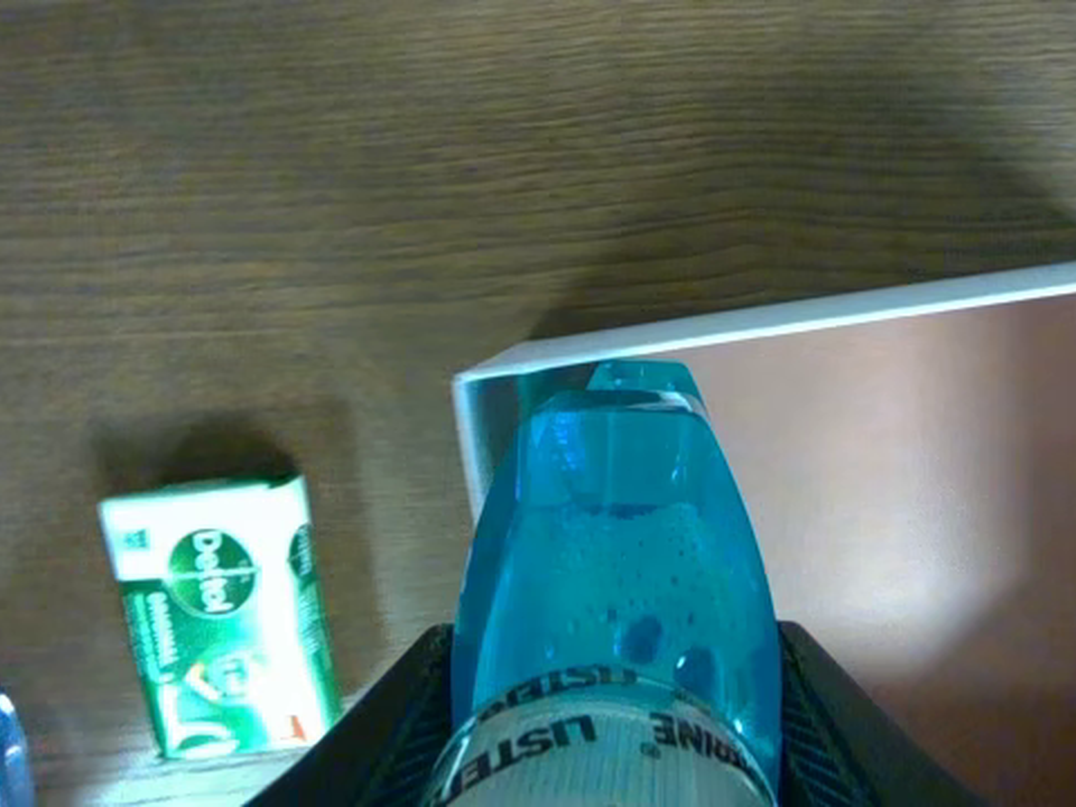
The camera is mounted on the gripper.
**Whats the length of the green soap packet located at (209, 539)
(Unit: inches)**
3.4 inches

